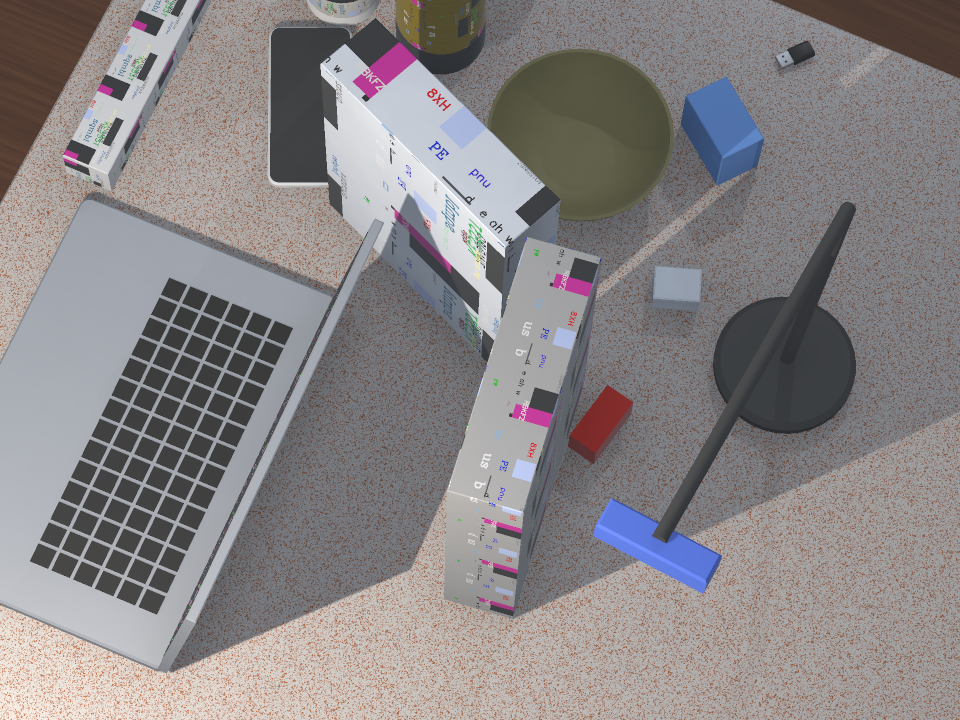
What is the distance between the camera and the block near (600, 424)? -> 265 cm
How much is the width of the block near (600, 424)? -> 3 cm
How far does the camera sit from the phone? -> 276 cm
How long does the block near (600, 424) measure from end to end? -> 6 cm
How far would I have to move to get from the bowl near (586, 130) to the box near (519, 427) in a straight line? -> 46 cm
